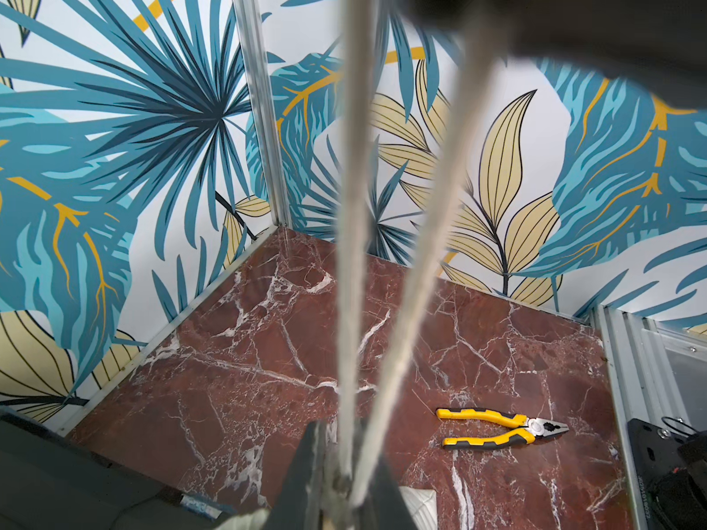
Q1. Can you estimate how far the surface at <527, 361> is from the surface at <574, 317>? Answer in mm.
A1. 220 millimetres

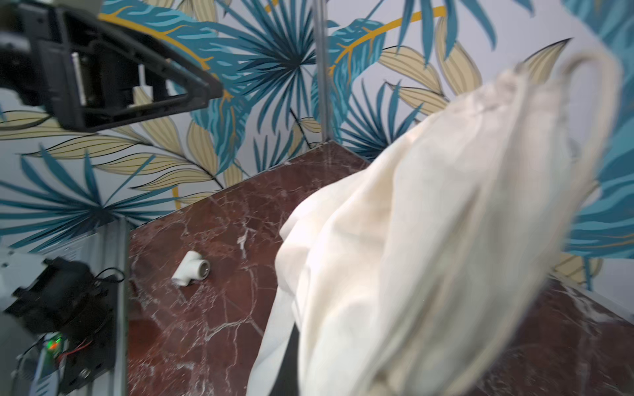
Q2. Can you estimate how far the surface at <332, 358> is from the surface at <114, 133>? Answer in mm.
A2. 727 millimetres

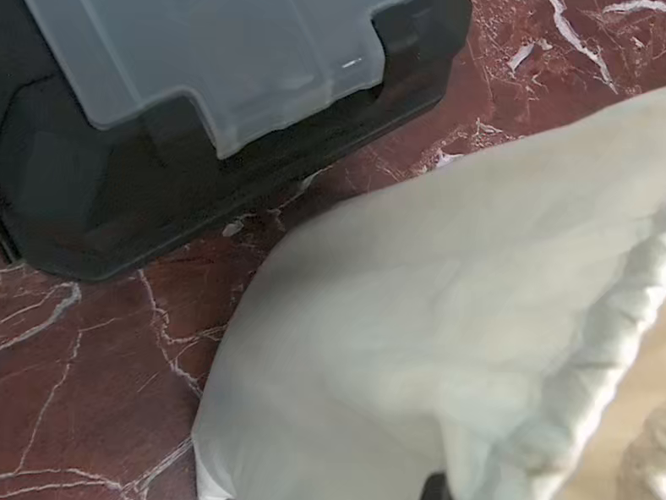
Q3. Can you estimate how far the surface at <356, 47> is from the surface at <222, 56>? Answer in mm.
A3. 48 millimetres

